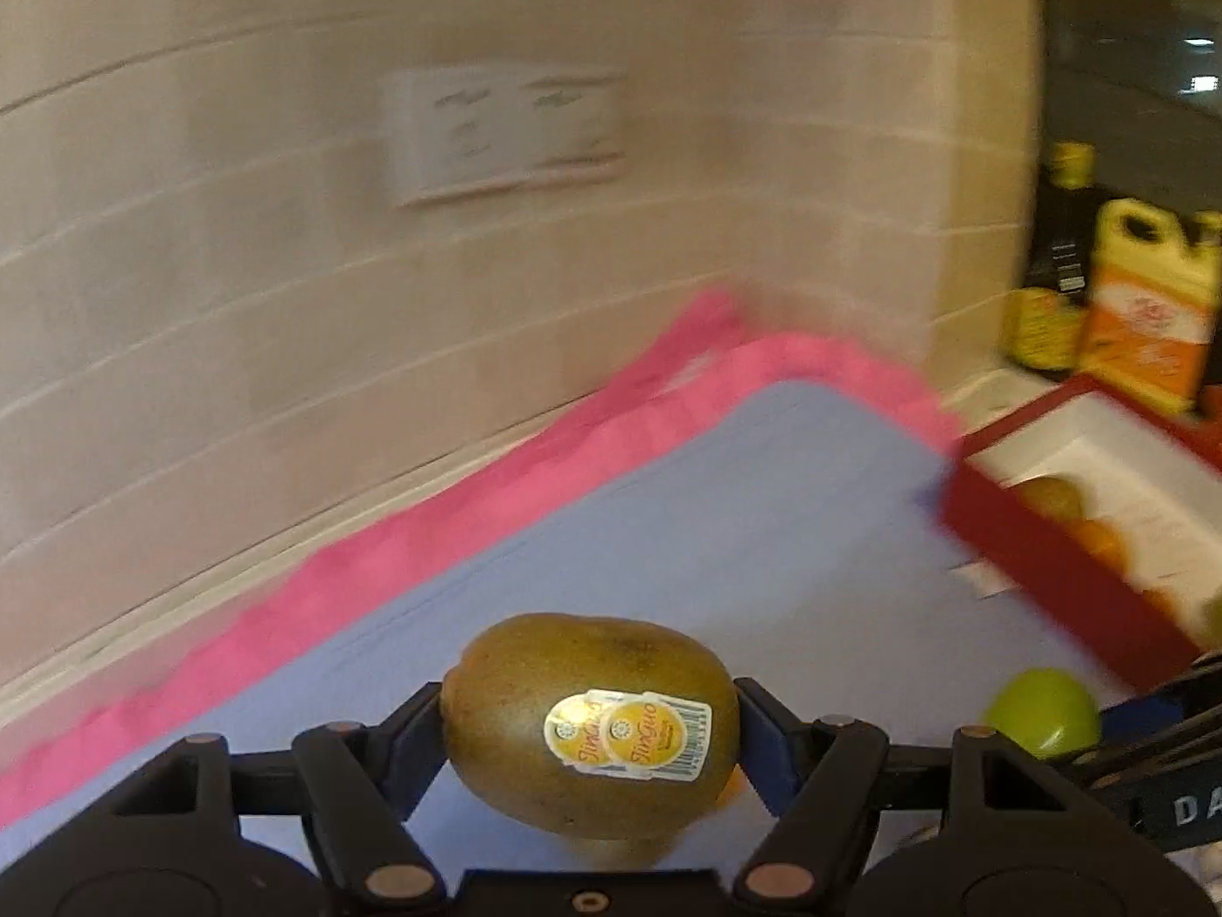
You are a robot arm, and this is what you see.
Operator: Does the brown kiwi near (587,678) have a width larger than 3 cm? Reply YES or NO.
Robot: YES
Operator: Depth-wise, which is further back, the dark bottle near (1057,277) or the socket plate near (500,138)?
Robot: the dark bottle
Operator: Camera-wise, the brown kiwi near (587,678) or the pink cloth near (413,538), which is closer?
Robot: the brown kiwi
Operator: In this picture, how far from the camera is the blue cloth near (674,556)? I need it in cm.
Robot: 39.6 cm
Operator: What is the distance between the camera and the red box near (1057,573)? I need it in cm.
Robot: 31.3 cm
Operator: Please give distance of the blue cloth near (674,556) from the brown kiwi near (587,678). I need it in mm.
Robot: 284 mm
